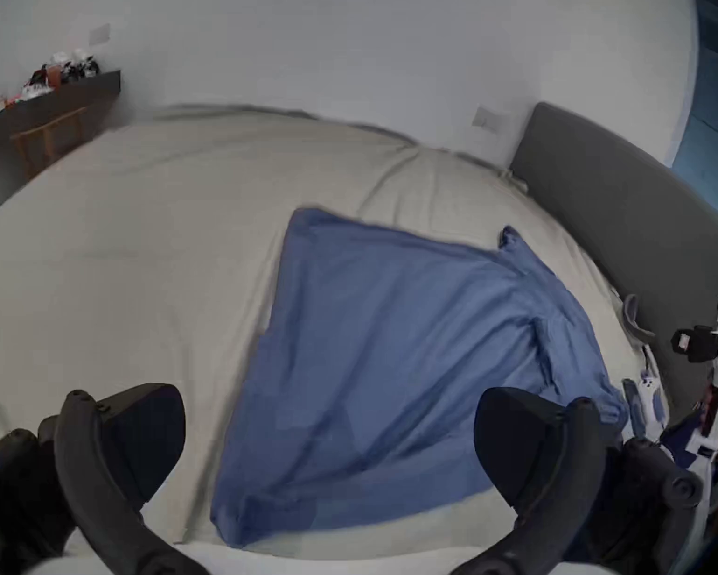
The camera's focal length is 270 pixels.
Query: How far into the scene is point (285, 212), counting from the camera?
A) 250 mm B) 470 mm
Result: B)
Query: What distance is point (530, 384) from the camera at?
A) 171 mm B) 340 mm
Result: B)
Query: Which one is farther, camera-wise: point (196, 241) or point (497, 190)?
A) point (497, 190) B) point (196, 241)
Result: A)
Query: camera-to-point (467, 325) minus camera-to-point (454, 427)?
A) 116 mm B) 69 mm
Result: A)
